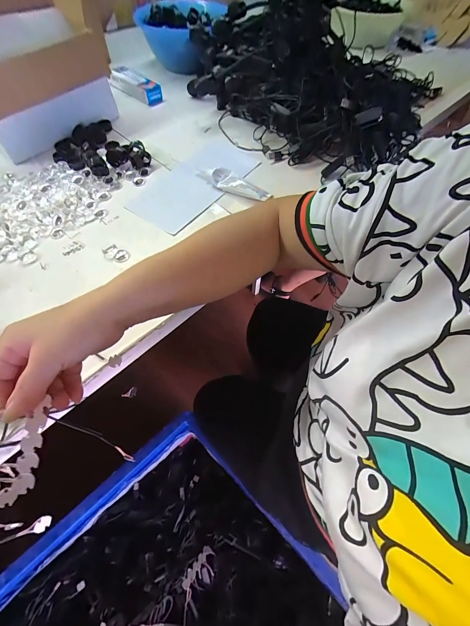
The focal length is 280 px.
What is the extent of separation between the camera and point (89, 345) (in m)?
0.227

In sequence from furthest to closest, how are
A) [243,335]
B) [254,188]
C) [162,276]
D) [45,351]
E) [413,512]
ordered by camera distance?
[243,335] → [254,188] → [162,276] → [45,351] → [413,512]

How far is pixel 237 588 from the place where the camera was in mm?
546

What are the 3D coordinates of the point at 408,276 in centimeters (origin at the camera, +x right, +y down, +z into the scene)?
(14.7, -3.1, 23.4)

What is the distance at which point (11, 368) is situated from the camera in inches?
8.91

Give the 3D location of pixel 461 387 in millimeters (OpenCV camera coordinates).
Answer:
(153, 50, 186)

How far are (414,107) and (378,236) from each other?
59.1 cm

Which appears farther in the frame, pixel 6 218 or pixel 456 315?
pixel 6 218

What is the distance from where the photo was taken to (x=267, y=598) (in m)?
0.547

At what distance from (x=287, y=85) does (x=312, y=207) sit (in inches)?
15.00

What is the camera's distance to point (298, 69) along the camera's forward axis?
464 millimetres

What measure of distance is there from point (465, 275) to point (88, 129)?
654 mm

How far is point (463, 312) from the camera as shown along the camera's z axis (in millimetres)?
180

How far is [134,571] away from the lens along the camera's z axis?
535 mm

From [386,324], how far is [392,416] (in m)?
0.074

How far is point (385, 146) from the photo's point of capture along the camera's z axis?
1.598 ft

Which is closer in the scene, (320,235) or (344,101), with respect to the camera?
(320,235)

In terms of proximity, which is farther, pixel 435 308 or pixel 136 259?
pixel 136 259

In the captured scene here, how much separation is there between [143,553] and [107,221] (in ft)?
2.091

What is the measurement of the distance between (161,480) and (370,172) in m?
0.718

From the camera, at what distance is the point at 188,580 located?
526 mm

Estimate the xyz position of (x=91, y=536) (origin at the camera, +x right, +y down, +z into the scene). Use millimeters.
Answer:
(-303, 473, 585)

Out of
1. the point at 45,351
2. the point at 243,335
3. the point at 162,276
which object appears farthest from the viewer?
the point at 243,335
